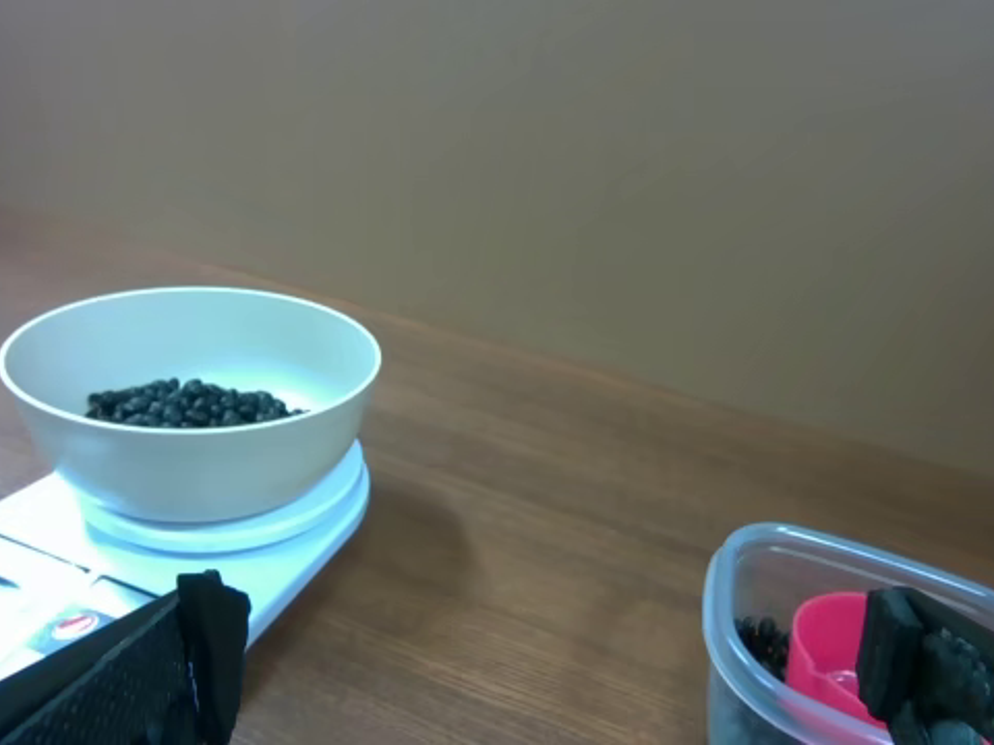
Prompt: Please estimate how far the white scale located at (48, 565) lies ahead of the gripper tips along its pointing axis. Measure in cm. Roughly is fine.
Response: 16 centimetres ahead.

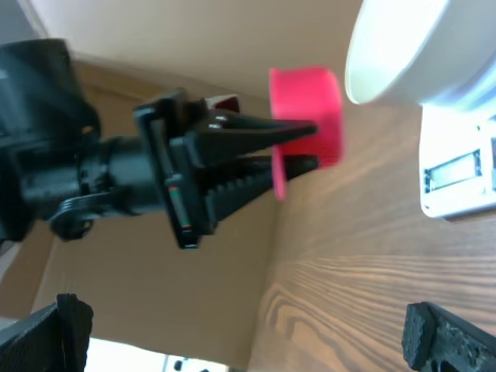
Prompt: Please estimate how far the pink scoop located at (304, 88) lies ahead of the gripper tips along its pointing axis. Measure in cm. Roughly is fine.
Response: 18 centimetres ahead.

